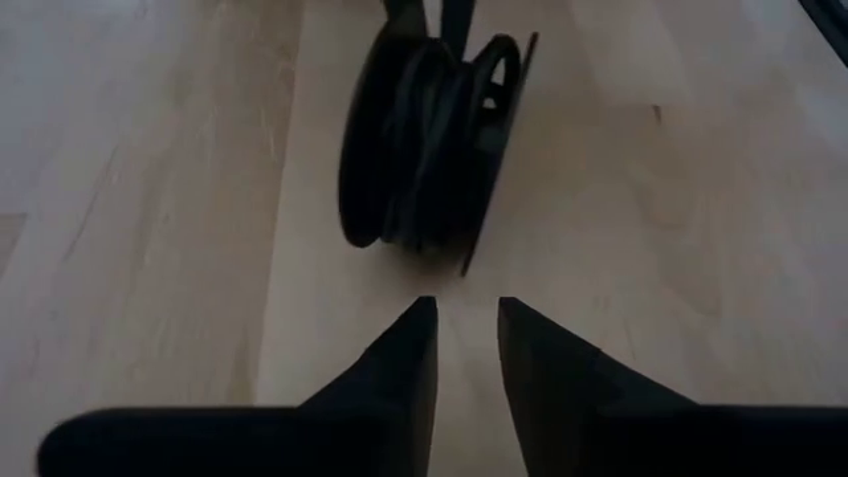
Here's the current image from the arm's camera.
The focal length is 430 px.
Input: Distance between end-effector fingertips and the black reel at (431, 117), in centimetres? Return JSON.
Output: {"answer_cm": 5.0}
